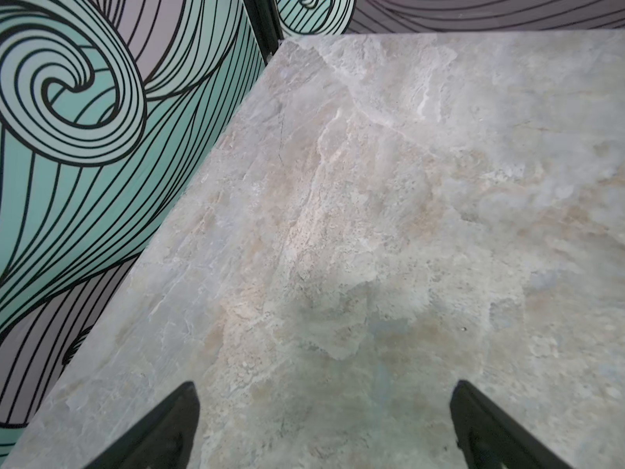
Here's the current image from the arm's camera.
Compute the depth of point (152, 223) in camera coordinates. Use millimetres. Roughly is fine.
Answer:
305
At what distance from the camera does point (387, 401) appear (millimetres)? Roughly is fine.
Answer:
141
Guess how far point (533, 249) is from the lens. Use millimetres. Roughly is fine.
Answer:
163
how much deeper in the frame is point (93, 53) than point (450, 216)
Use millimetres. Roughly is fine.
Answer:
44
i need the depth for point (146, 352)
Use millimetres. Roughly is fine.
Answer:
189
